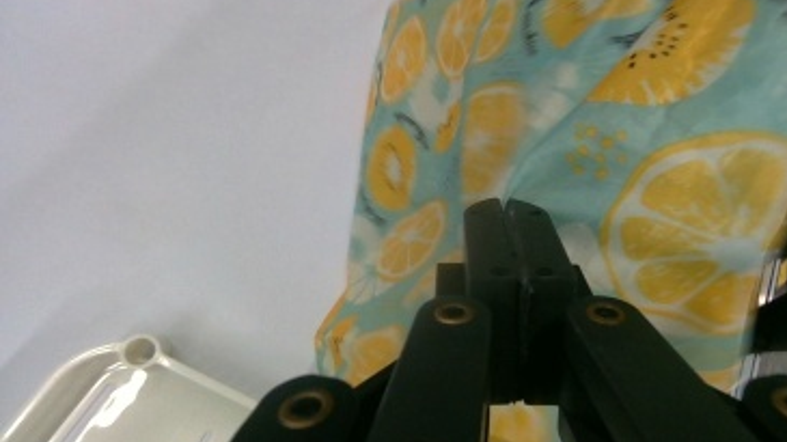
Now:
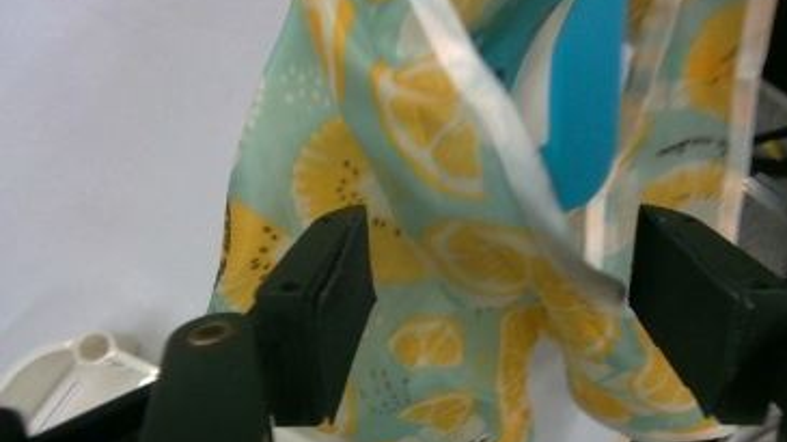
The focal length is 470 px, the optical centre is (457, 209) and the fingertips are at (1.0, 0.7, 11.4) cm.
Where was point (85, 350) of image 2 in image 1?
[128, 354]
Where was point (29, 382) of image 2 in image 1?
[62, 388]
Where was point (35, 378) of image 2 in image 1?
[68, 383]
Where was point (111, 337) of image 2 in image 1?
[155, 341]
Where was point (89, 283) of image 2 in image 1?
[122, 283]
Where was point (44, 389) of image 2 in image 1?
[76, 394]
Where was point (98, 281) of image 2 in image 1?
[131, 281]
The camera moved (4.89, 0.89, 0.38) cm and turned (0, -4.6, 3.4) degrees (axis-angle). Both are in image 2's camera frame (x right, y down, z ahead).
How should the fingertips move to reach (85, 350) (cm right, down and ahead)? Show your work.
Match in image 1: (128, 354)
Lens distortion: small
Corrected for the turn = (128, 354) rotated by (0, 4.6, -3.4) degrees = (190, 364)
Parallax in x = 190 - 85 = 105 px
Pixels from centre = 190 - 457 = -267 px
Depth = (focal length * move right - pixels from centre * move ahead) / parallax = (470 * 4.89 - (-267) * 0.38) / 105 = (2298.3 - (-101.46)) / 105 = 2399.76 / 105 = 22.9 cm
Right of the camera ≈ -18.4 cm
Down from the camera ≈ 6.9 cm
From the fingertips = (right, down, depth) - fingertips = (-18.4, 6.9, 22.9) - (1.0, 0.7, 11.4) = (-19.4, 6.2, 11.5) cm
Between the fingers? no
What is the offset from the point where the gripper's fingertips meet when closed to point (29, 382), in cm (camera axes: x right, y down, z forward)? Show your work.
Match in image 1: (62, 388)
Lens distortion: small
Corrected for the turn = (62, 388) rotated by (0, 4.6, -3.4) degrees = (133, 398)
Parallax in x = 133 - 29 = 104 px
Pixels from centre = 133 - 457 = -324 px
Depth = (focal length * move right - pixels from centre * move ahead) / parallax = (470 * 4.89 - (-324) * 0.38) / 104 = (2298.3 - (-123.12)) / 104 = 2421.42 / 104 = 23.3 cm
Right of the camera ≈ -21.5 cm
Down from the camera ≈ 8.7 cm
From the fingertips = (right, down, depth) - fingertips = (-21.5, 8.7, 23.3) - (1.0, 0.7, 11.4) = (-22.5, 8.0, 11.9) cm
Between the fingers? no
